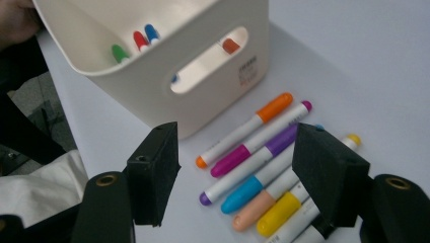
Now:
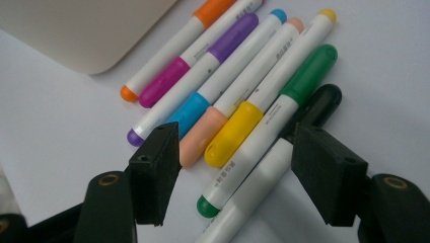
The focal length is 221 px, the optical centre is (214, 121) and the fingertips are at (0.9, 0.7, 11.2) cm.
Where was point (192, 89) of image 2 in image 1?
[251, 172]
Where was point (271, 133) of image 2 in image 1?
[306, 221]
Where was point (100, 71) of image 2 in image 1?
[182, 137]
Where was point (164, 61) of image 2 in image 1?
[232, 144]
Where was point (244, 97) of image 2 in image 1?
[288, 188]
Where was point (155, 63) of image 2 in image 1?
[225, 145]
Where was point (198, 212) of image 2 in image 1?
out of view
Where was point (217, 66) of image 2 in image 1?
[271, 158]
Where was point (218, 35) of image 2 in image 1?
[273, 135]
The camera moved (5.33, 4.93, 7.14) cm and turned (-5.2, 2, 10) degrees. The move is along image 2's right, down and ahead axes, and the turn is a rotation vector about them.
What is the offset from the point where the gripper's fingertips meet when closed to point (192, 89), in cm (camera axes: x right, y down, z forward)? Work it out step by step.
Same point in image 1: (251, 172)
Lens distortion: small
Without the rotation = (251, 172) rotated by (5.2, -2, -10) degrees = (249, 145)
Disparity in x = 249 - 192 = 57 px
Pixels from centre = 249 - 214 = 35 px
Depth = (focal length * move right - pixels from centre * move ahead) / disparity = (221 * 5.33 - 35 * 7.14) / 57 = (1177.93 - 249.9) / 57 = 928.03 / 57 = 16.3 cm
Right of the camera = (x - centre x) * depth / focal length = (192 - 214) * 16.3 / 221 = -1.6 cm
Down from the camera = (y - centre y) * depth / focal length = (89 - 121) * 16.3 / 221 = -2.4 cm
From the fingertips = (right, down, depth) - fingertips = (-1.6, -2.4, 16.3) - (0.9, 0.7, 11.2) = (-2.5, -3.1, 5.1) cm
Between the fingers? no
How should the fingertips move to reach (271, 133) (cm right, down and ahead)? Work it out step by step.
Same point in image 1: (306, 221)
Lens distortion: small
Without the rotation = (306, 221) rotated by (5.2, -2, -10) degrees = (308, 181)
Disparity in y = 181 - 133 = 48 px
Pixels from centre = 181 - 121 = 60 px
Depth = (focal length * move down - pixels from centre * move ahead) / disparity = (221 * 4.93 - 60 * 7.14) / 48 = (1089.53 - 428.4) / 48 = 661.13 / 48 = 13.8 cm
Right of the camera = (x - centre x) * depth / focal length = (271 - 214) * 13.8 / 221 = 3.6 cm
Down from the camera = (y - centre y) * depth / focal length = (133 - 121) * 13.8 / 221 = 0.7 cm
From the fingertips = (right, down, depth) - fingertips = (3.6, 0.7, 13.8) - (0.9, 0.7, 11.2) = (2.7, 0.0, 2.6) cm
Between the fingers? no
